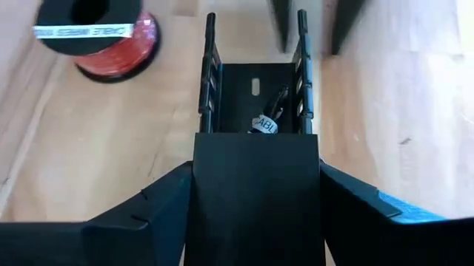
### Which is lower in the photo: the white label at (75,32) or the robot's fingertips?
the robot's fingertips

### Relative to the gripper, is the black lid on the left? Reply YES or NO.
YES

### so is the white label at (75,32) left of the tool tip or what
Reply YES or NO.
YES

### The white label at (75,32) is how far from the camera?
5.5 in

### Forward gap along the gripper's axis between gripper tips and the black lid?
2.5 in

